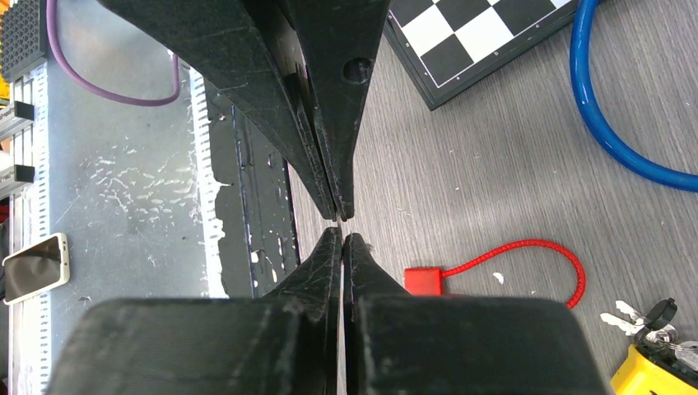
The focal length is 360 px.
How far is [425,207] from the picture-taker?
32.9 cm

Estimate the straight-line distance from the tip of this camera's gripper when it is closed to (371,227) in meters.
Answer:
0.201

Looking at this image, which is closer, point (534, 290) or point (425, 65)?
point (534, 290)

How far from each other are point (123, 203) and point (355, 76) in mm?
526

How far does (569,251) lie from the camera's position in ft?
0.904

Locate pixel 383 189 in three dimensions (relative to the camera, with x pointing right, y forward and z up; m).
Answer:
(0.032, 0.348, 0.009)

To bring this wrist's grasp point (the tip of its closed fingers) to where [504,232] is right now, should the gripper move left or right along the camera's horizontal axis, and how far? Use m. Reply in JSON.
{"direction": "right", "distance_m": 0.133}

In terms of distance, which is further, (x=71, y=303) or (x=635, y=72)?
(x=71, y=303)

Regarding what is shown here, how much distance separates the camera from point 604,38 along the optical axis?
0.281 metres

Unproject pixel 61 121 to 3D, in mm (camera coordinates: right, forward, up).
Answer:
(-487, 592, 130)

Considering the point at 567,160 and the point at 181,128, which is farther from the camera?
the point at 181,128

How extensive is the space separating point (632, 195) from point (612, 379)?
0.443ft

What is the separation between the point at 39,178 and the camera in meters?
0.603

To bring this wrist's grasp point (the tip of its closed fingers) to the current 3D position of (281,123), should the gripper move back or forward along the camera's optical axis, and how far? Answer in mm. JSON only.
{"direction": "back", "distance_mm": 43}

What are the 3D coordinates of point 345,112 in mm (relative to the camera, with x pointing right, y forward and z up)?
(-2, 105, 25)

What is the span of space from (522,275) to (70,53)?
2.483 ft

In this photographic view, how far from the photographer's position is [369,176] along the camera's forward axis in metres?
0.355

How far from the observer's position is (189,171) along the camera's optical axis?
0.454 meters

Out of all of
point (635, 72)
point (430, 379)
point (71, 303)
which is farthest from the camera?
point (71, 303)

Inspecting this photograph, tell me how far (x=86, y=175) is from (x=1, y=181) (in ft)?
0.650

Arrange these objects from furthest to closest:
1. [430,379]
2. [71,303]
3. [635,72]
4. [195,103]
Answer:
[71,303], [195,103], [635,72], [430,379]

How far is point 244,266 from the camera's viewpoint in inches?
15.92

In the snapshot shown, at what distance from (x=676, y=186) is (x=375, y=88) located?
0.255 m

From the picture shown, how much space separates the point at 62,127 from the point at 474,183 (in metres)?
0.661

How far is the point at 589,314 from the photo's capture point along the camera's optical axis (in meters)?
0.269

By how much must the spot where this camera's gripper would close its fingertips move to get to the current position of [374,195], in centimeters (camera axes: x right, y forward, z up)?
(2.6, 20.1, 2.0)

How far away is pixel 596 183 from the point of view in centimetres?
27.5
